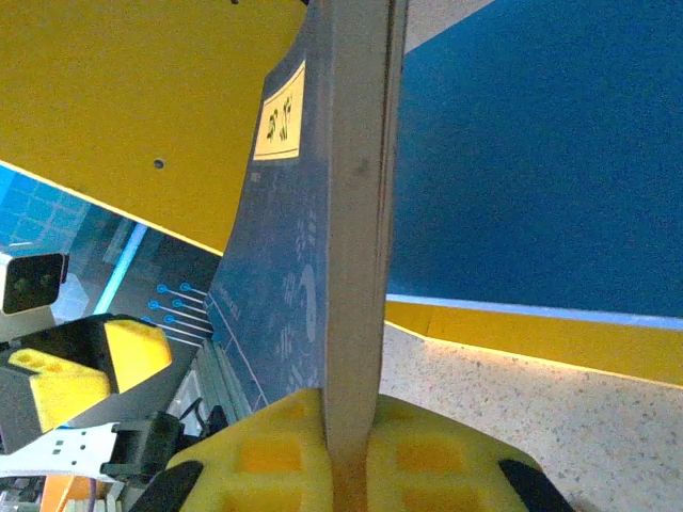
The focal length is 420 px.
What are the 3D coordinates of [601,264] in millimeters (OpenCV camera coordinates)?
(93, 1, 149)

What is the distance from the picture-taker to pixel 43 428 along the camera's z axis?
0.239 metres

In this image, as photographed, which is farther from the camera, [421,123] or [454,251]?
[421,123]

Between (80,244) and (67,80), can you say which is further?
(80,244)

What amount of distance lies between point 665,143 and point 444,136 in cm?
12.0

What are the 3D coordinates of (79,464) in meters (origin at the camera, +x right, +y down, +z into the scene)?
(-0.318, 0.246, 0.498)

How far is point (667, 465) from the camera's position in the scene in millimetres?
224

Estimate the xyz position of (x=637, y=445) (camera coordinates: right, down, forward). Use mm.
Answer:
(169, 106, 237)

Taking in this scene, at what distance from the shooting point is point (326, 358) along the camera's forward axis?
6.3 centimetres

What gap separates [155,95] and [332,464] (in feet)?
0.849

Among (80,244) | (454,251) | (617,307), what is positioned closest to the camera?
(617,307)

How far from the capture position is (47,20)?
229 mm

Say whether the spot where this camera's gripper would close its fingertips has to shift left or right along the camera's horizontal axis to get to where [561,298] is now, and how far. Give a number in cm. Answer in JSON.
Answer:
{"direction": "right", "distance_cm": 8.1}

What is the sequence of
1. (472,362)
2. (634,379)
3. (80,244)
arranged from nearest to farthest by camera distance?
(634,379) → (472,362) → (80,244)

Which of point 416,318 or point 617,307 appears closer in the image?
point 617,307

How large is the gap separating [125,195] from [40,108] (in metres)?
0.061

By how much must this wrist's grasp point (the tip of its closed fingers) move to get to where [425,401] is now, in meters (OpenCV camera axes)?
(0.071, 0.090, 0.274)

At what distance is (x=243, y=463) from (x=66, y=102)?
0.809 feet

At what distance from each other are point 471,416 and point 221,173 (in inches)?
10.25

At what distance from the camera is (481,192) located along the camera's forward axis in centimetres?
20.8

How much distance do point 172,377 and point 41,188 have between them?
0.433 m

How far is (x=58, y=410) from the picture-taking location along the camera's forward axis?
0.242 metres

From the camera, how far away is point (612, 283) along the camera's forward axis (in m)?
0.144

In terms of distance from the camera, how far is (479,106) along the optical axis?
0.234m

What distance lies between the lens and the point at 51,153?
8.87 inches

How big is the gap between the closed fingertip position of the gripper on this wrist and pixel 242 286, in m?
0.102

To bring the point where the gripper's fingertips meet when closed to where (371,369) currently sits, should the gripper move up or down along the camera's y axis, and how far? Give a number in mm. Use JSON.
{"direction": "up", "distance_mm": 18}
